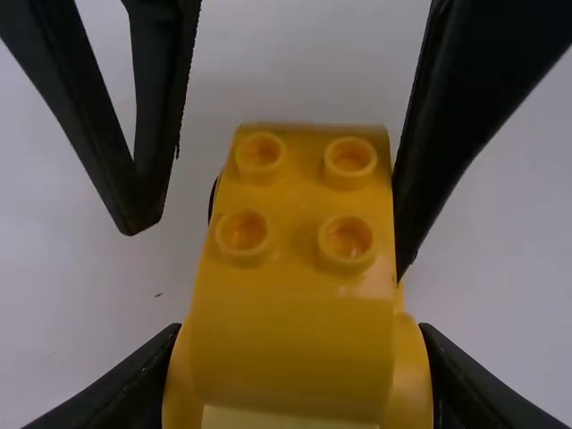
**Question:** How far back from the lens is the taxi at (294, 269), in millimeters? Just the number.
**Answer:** 60

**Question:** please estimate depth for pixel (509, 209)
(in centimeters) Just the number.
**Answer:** 12.5

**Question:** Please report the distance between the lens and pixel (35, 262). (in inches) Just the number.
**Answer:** 4.9

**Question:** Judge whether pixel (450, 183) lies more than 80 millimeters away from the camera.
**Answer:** No

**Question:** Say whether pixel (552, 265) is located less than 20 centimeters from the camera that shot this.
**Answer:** Yes

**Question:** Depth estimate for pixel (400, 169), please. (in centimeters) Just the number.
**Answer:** 6.4

